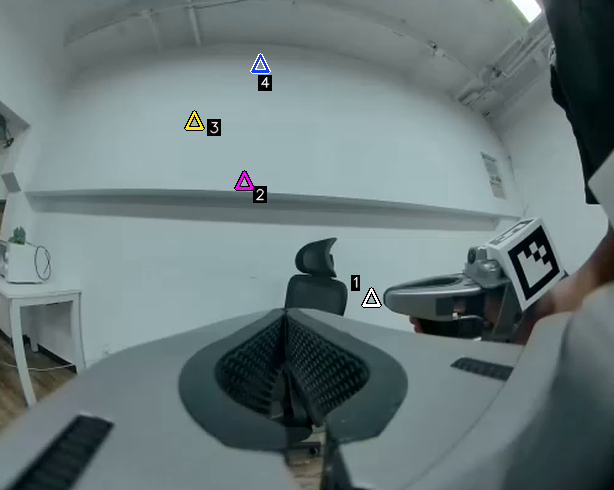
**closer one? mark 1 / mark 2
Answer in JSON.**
{"estimate": "mark 2"}

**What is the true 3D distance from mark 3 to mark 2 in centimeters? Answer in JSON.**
{"estimate_cm": 58.5}

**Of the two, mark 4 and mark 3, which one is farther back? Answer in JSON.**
{"estimate": "mark 4"}

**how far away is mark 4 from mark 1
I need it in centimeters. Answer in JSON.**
{"estimate_cm": 202.4}

